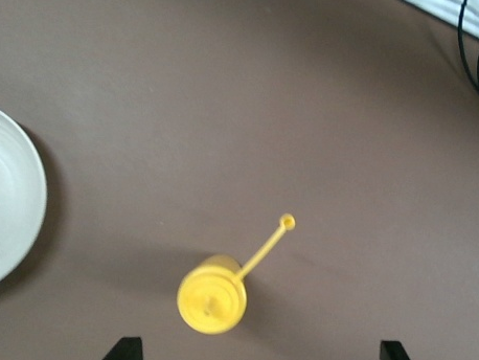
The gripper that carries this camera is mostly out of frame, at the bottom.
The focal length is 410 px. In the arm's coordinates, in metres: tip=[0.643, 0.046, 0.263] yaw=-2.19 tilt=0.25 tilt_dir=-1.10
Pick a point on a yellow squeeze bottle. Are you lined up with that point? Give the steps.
Yellow squeeze bottle: pixel (210, 293)
Going straight down, the gripper lands at: (250, 285)
Error right in the picture ≈ -0.030 m
Error up in the picture ≈ 0.009 m
Picture right, in the arm's axes = (cos(yaw), sin(yaw)) = (cos(-2.19), sin(-2.19)) = (-0.580, -0.814)
Picture up, in the arm's axes = (-sin(yaw), cos(yaw)) = (0.814, -0.580)
Move = error right × picture right + error up × picture up = -0.030 × (-0.580, -0.814) + 0.009 × (0.814, -0.580) = (0.025, 0.019) m
Target = tip + move = (0.643, 0.046) + (0.025, 0.019) = (0.668, 0.065) m
Distance to move = √(0.025² + 0.019²) = 0.031 m
Lined up (within 0.02 m)? 0.031 ≥ 0.02, so no
